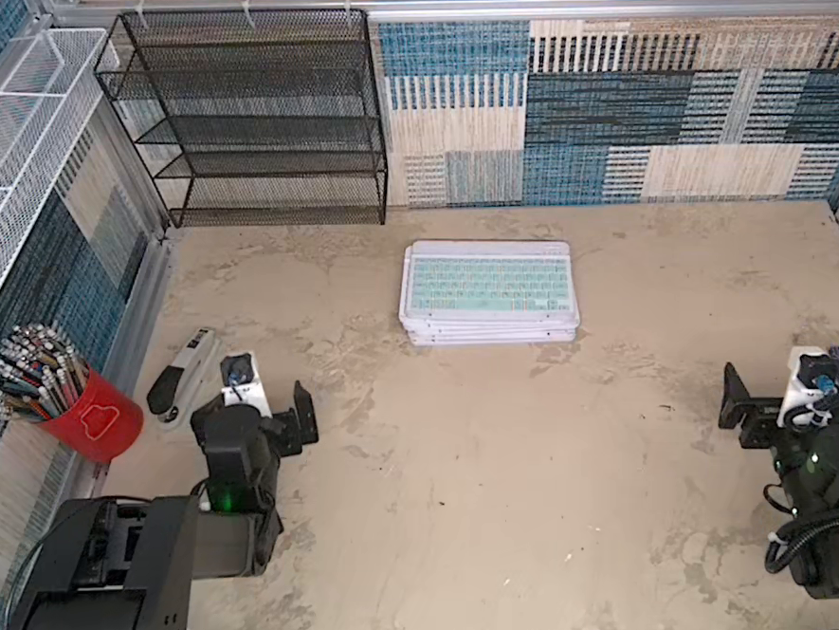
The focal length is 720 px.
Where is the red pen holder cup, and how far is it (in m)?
(101, 426), 0.898 m
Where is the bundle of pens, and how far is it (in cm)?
(39, 373), 83.3 cm
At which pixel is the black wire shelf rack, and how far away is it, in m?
(235, 117), 1.120 m
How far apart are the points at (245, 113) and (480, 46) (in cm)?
38.1
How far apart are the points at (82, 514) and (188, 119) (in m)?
0.754
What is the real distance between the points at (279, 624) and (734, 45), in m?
0.974
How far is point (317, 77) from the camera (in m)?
1.072
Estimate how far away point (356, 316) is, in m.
1.095
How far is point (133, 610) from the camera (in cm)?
45.4
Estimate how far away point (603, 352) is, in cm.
105.3
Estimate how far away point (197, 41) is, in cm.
101.3
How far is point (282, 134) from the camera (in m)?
1.142
